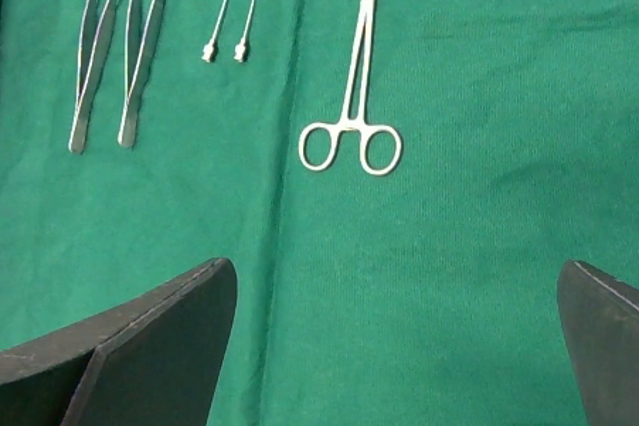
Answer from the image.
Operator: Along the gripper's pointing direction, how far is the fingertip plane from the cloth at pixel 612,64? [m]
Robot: 0.126 metres
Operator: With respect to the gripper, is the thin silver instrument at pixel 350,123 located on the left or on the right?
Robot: Left
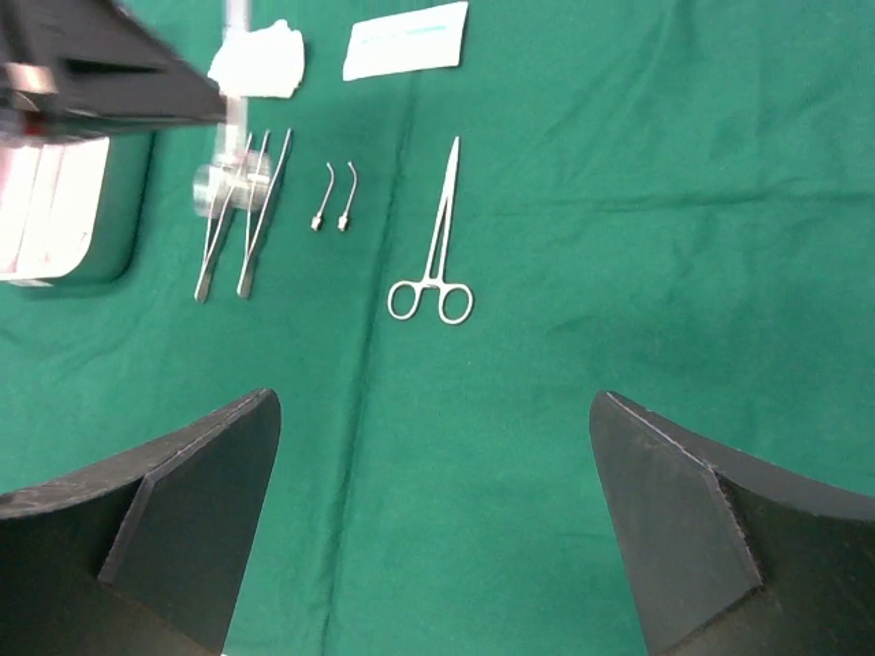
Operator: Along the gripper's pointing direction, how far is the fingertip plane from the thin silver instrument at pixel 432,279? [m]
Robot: 0.162 metres
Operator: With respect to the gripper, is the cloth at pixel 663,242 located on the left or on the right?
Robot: Right
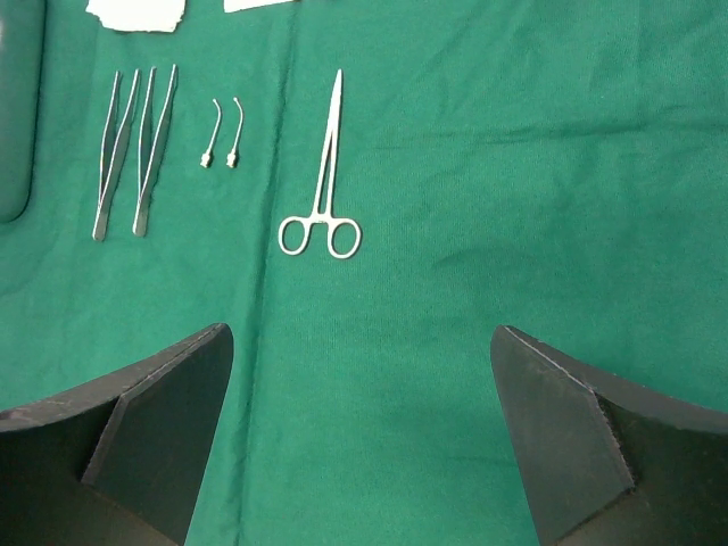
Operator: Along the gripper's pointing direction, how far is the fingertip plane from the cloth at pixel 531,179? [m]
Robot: 0.122 metres
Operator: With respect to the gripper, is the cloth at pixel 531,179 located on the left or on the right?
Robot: Right
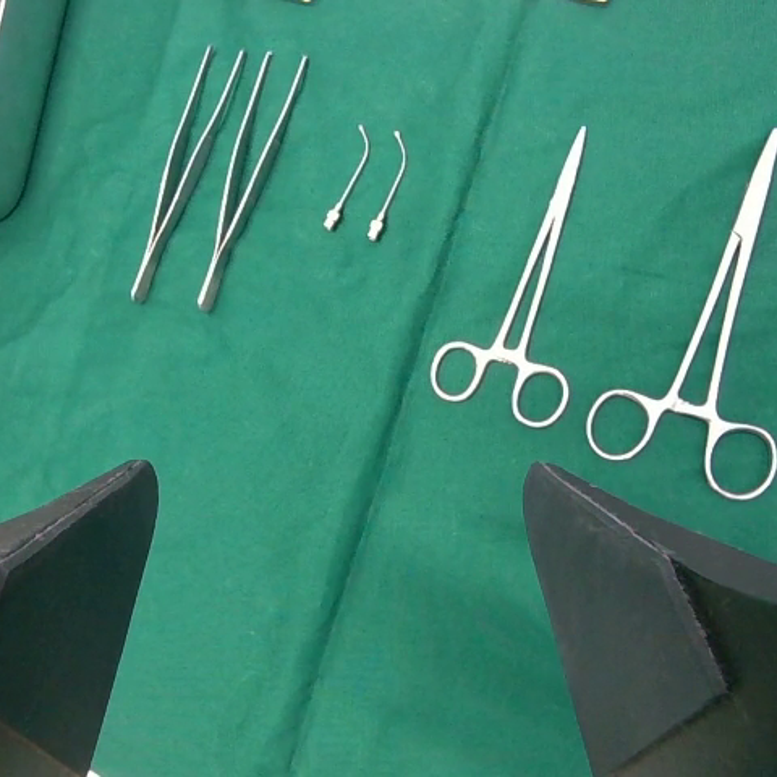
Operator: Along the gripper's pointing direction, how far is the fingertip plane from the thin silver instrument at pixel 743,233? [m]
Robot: 0.118 metres
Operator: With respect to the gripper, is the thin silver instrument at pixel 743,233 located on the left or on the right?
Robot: Right
